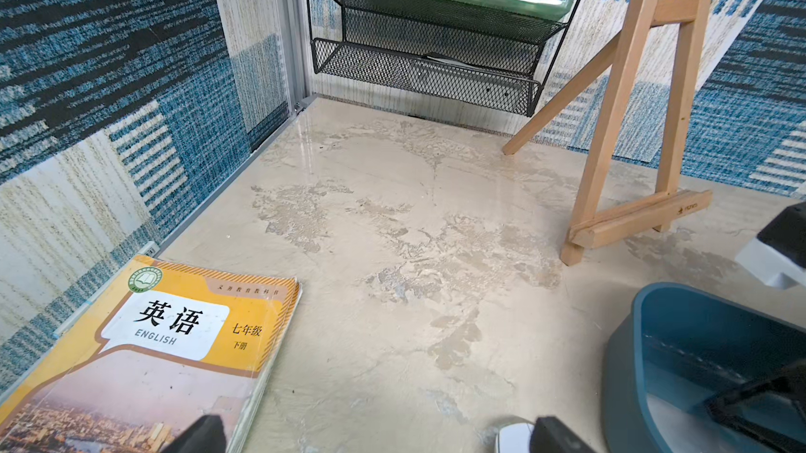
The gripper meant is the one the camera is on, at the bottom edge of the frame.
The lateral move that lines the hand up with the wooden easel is 212 millimetres right.
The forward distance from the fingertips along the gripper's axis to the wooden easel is 228 millimetres.
